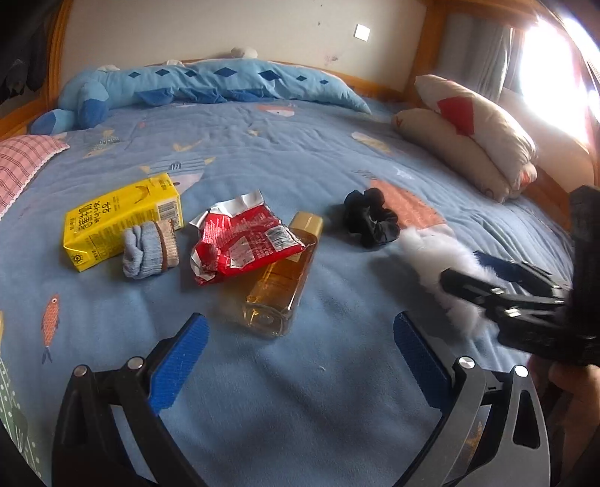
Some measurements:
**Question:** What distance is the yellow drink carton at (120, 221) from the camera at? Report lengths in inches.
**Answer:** 5.8 inches

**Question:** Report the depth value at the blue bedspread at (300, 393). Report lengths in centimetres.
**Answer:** 11.8 centimetres

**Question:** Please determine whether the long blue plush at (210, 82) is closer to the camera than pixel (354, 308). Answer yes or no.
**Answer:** no

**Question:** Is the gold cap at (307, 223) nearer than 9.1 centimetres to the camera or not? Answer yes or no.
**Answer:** no

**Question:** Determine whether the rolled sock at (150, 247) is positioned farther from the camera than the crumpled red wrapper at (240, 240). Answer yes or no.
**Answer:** no

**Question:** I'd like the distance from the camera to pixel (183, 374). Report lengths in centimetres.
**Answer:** 7.7 centimetres

